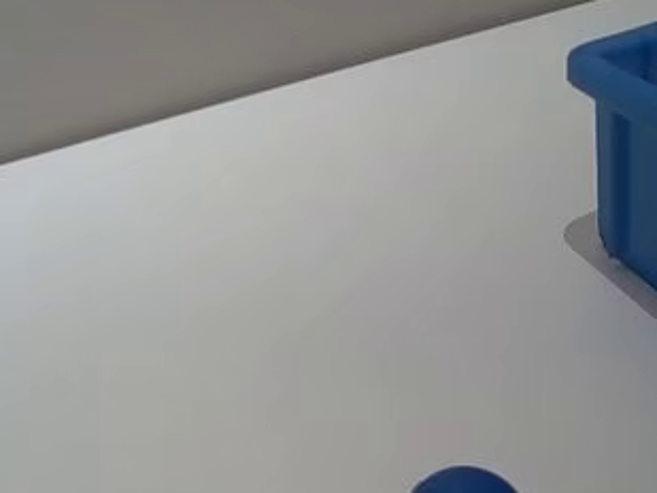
Which sits in front relative to the camera, the point at <75, 234> or the point at <281, 462>? Tell me briefly. -> I'd say the point at <281, 462>.
Which sits in front relative to the camera, the point at <322, 281> or the point at <532, 360>? Tell me briefly. -> I'd say the point at <532, 360>.
Which sits in front relative to the camera, the point at <590, 404> or the point at <1, 290>? Tell me briefly. -> I'd say the point at <590, 404>.
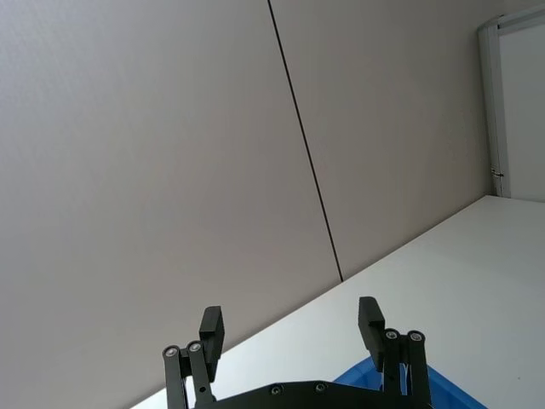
Which sits in front relative to the camera, the point at <106, 210> or the point at <331, 54>? Tell me briefly. -> I'd say the point at <106, 210>.
Which sits in front relative to the camera, the point at <61, 66> or the point at <129, 348>? Tell me briefly. -> I'd say the point at <61, 66>.
Which sits in front relative to the camera, the point at <410, 61> or the point at <217, 158>? Tell me briefly. -> I'd say the point at <217, 158>.
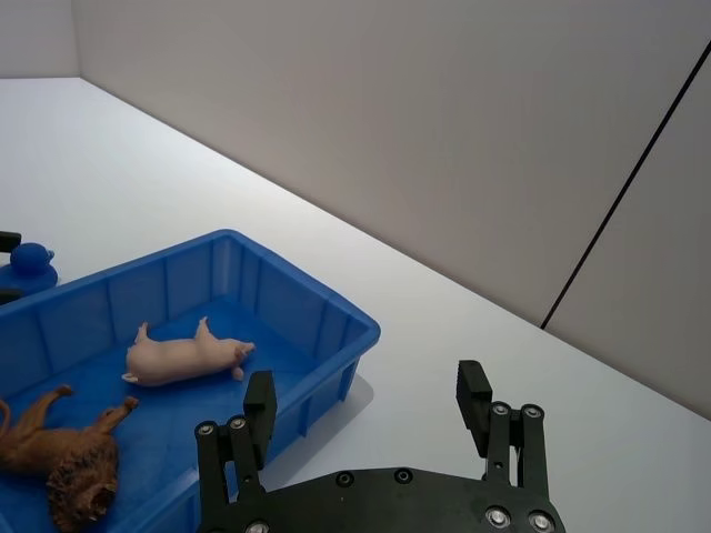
Which sits in front relative to the camera, the point at <630, 370> or the point at <34, 23>? Tell me briefly. -> I'd say the point at <630, 370>.
Which sits in front relative to the camera, the point at <607, 500> or the point at <252, 208>? Tell me briefly. -> I'd say the point at <607, 500>.
Which sits in front relative to the camera, the point at <174, 187> or the point at <233, 351>? Tell me briefly. -> I'd say the point at <233, 351>.
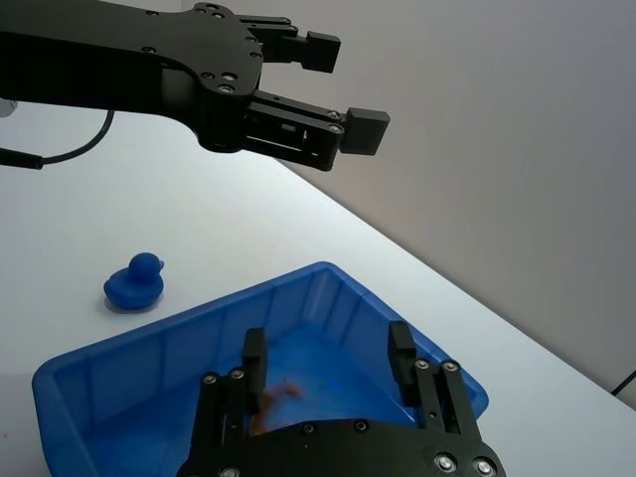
Which sits in front relative to the camera, the point at <603, 254> or the point at <419, 127>? Tell me briefly. -> I'd say the point at <603, 254>.
Which sits in front relative to the camera, the point at <360, 57> or the point at <607, 99>? Tell me briefly. -> I'd say the point at <607, 99>.
Which sits in front relative to the camera, the point at <329, 156> or the point at <23, 248>? Tell me briefly. -> I'd say the point at <329, 156>.
